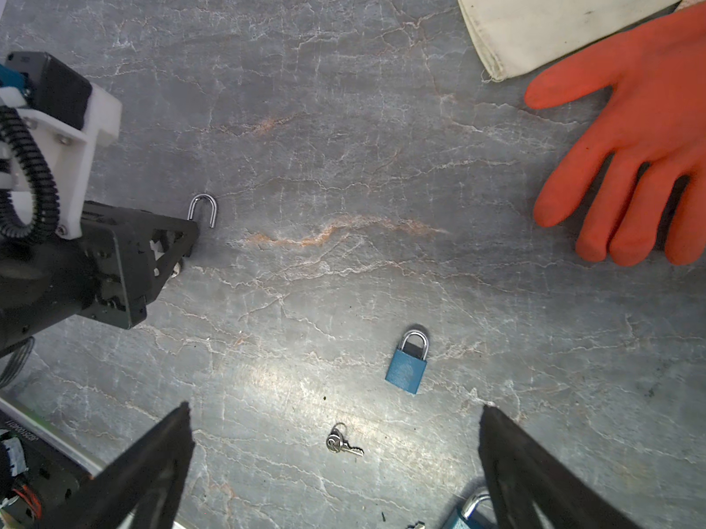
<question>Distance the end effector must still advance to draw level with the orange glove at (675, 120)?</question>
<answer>About 13.8 cm, forward only.</answer>
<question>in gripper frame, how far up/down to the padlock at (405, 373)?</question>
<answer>The up/down move of the end effector in its own frame that lines it up with the padlock at (405, 373) is 8.7 cm down.</answer>
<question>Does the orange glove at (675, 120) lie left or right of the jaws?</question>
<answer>It's right for the orange glove at (675, 120).</answer>
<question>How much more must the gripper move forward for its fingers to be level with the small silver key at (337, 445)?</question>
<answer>The small silver key at (337, 445) is 8.7 cm ahead.</answer>
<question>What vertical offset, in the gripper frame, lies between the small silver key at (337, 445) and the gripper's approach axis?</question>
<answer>Go 14.8 cm down.</answer>
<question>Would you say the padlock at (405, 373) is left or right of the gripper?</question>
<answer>Right, judging by the image.</answer>
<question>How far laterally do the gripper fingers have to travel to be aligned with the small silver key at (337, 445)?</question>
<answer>About 0.4 cm to the right.</answer>
